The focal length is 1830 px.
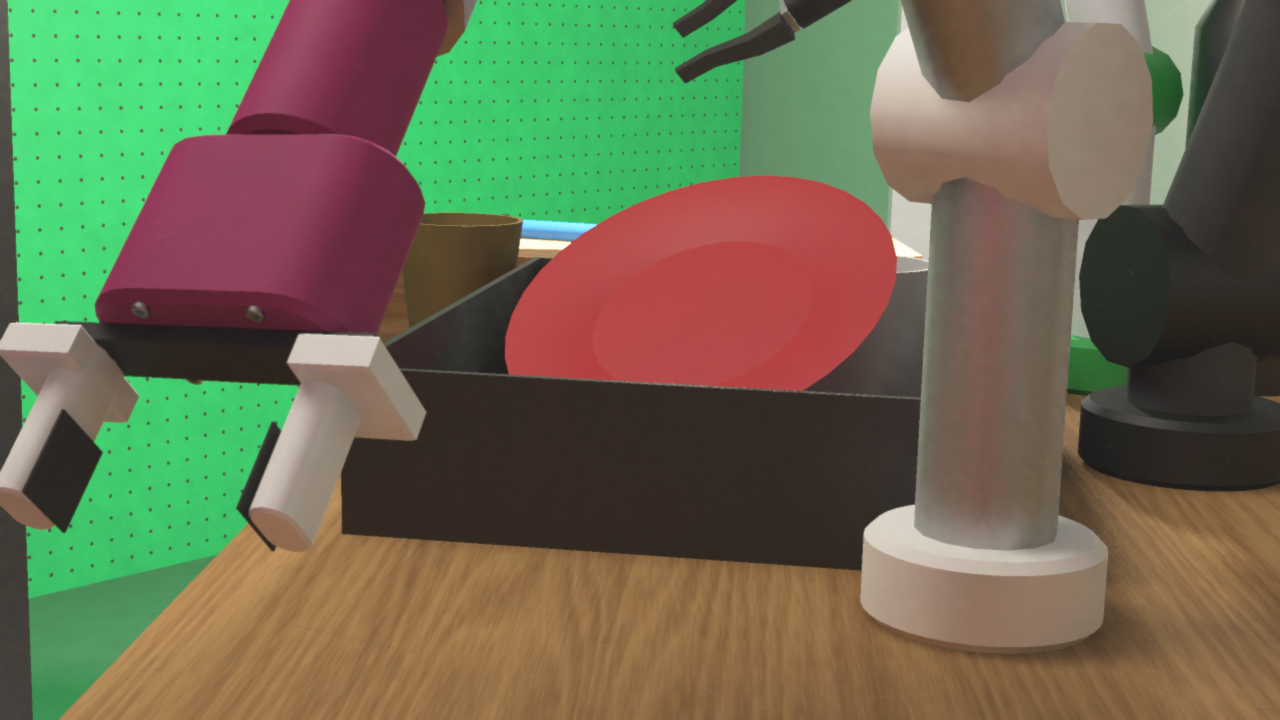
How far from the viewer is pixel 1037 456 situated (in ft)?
2.23

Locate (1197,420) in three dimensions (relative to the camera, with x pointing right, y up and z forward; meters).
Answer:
(0.282, -0.031, 0.924)

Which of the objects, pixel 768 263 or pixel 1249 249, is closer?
pixel 1249 249

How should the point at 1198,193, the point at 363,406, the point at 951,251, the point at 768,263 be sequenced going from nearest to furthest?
the point at 363,406 < the point at 951,251 < the point at 1198,193 < the point at 768,263

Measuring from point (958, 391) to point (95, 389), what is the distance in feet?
1.08

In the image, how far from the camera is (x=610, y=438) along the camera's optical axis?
77.9cm

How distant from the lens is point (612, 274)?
3.292ft

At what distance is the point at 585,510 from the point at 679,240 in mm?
264

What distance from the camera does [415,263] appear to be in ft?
3.78

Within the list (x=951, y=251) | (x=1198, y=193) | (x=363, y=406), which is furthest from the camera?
(x=1198, y=193)

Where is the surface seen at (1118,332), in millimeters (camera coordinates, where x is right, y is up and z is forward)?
(248, 14, 947)

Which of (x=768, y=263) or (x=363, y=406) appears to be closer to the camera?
(x=363, y=406)

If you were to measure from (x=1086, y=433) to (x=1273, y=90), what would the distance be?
20.6 centimetres

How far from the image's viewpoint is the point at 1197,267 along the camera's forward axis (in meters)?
0.91

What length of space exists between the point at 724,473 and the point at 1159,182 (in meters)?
3.72

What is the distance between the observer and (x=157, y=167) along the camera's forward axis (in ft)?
12.18

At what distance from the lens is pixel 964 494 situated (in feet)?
2.24

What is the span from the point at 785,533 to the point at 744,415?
5.4 centimetres

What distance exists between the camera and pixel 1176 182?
0.92 m

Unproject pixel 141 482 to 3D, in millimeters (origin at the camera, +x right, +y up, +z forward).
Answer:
(-1033, -254, 3789)

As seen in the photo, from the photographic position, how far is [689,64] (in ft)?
4.23

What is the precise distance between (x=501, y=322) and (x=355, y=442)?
288mm
